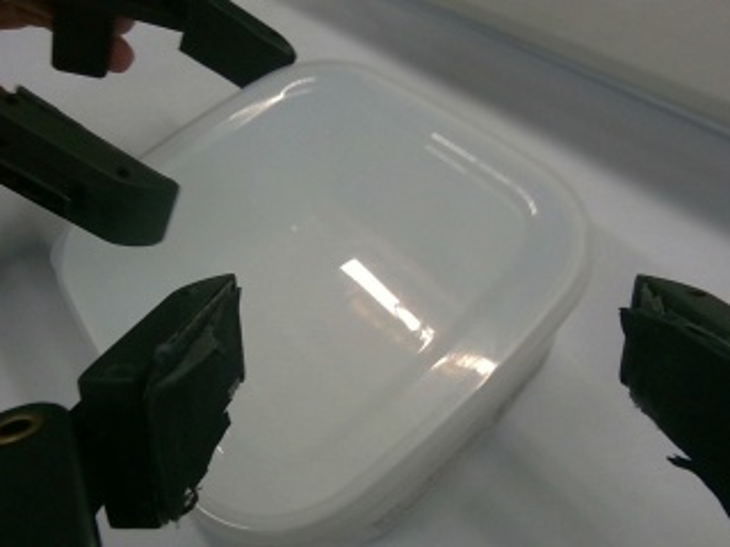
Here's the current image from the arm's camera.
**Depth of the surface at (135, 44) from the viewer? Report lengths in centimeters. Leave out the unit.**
31.7

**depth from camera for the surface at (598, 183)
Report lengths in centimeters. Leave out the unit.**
19.4

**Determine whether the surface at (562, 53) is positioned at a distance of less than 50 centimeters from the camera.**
yes

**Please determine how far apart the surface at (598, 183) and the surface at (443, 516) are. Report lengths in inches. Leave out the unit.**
5.4

